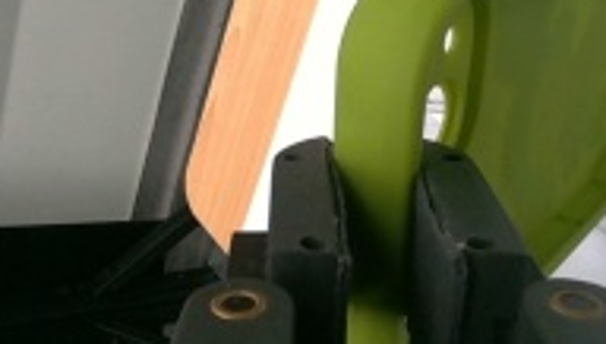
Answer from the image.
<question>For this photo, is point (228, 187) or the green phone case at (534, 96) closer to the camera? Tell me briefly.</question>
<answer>The closer one is the green phone case at (534, 96).</answer>
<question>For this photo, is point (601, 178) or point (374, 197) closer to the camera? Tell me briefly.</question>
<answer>The closer one is point (374, 197).</answer>
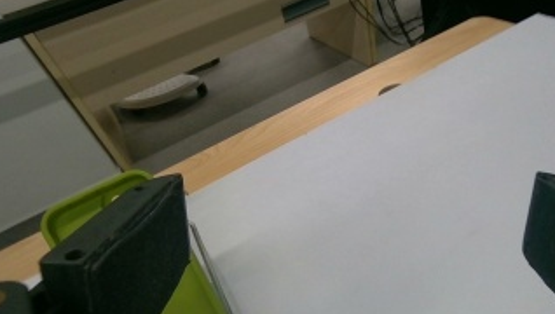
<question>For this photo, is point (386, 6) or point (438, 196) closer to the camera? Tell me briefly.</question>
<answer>The closer one is point (438, 196).</answer>
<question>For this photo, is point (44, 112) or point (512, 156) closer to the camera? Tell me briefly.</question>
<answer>The closer one is point (512, 156).</answer>
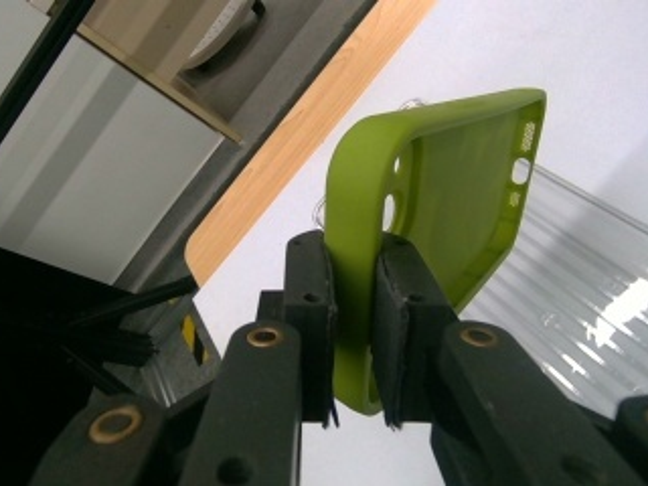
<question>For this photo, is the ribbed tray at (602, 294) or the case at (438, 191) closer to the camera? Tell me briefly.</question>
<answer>The closer one is the case.</answer>
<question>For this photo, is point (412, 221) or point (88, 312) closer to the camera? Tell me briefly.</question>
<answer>The closer one is point (412, 221).</answer>
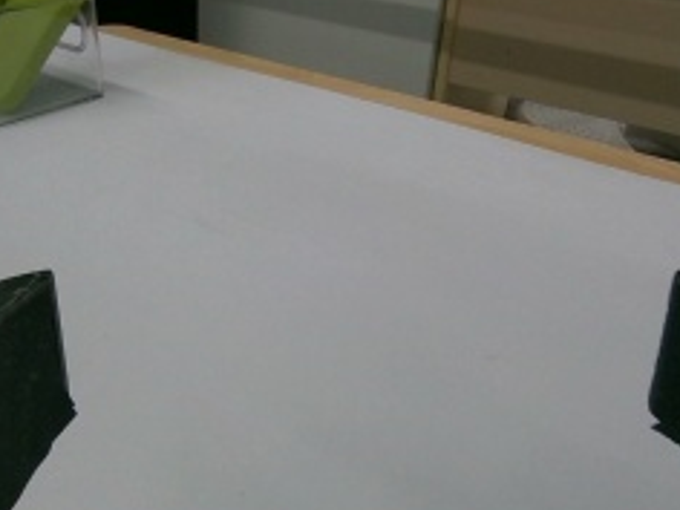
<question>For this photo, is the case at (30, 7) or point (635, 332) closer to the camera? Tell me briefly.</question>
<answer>The closer one is point (635, 332).</answer>
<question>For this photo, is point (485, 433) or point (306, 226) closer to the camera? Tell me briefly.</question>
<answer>The closer one is point (485, 433).</answer>
